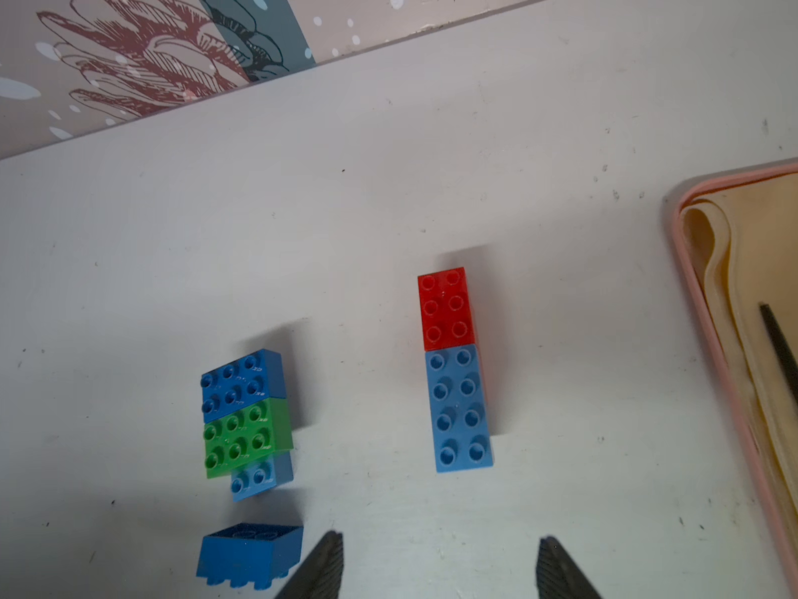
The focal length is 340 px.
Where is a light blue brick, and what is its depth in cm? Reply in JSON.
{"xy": [457, 368], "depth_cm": 19.8}
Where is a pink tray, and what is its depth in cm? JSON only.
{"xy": [686, 207], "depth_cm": 22.1}
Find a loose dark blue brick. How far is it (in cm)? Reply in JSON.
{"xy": [249, 555], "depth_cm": 19.6}
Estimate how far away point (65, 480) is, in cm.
26.8
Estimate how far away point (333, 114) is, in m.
0.34
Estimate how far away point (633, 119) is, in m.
0.27
